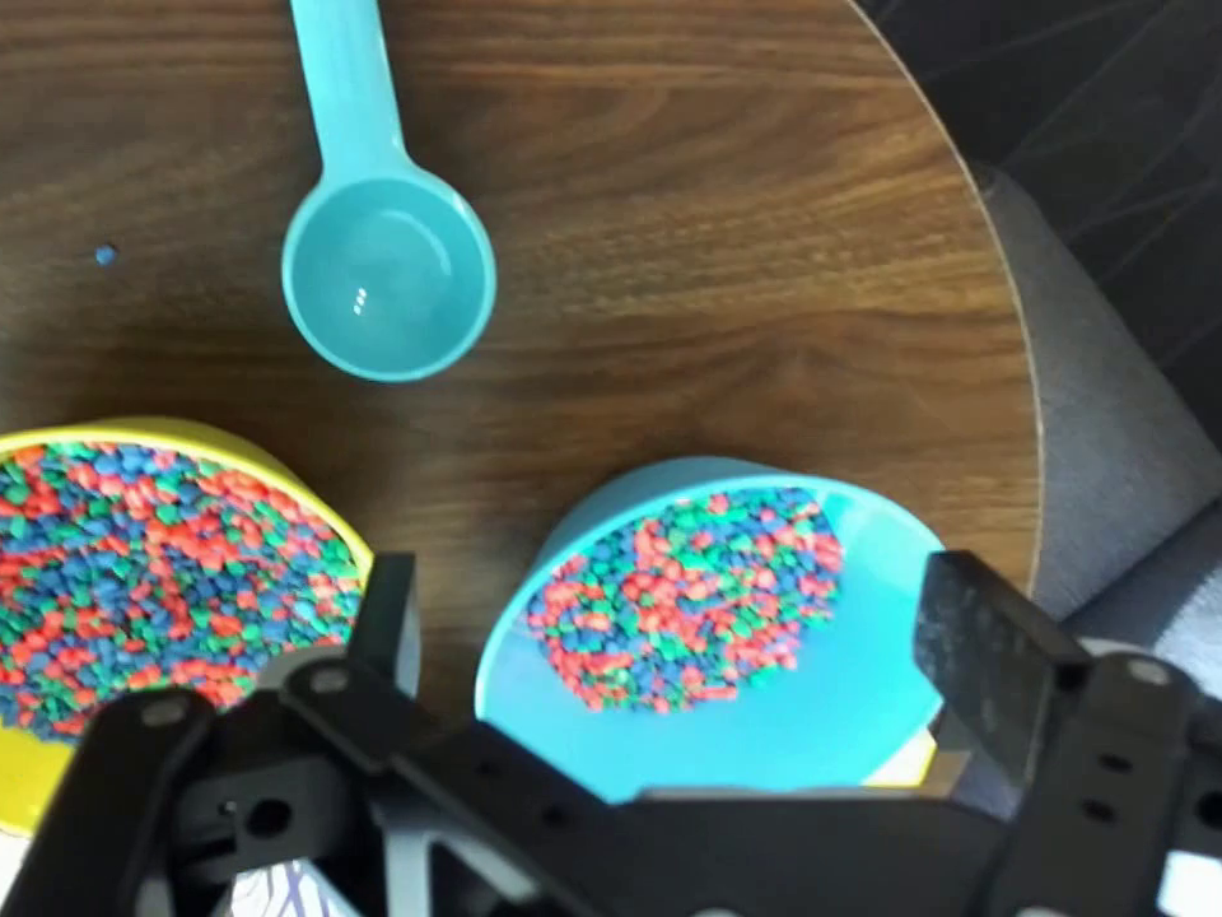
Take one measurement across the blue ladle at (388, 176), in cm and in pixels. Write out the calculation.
Real size ≈ 9.1 cm
Edge pixels: (388, 63), (388, 382)
Size in pixels = 382 - 63 = 319 px
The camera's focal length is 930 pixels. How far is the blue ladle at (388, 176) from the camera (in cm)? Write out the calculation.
Depth = focal length * real size / size in pixels = 930 * 9.1 / 319 = 26.5 cm
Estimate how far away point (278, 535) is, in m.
0.31
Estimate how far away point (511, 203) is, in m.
0.30
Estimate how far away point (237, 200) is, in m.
0.29
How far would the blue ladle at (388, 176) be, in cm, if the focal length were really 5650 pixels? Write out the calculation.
Depth = focal length * real size / size in pixels = 5650 * 9.1 / 319 = 161.2 cm
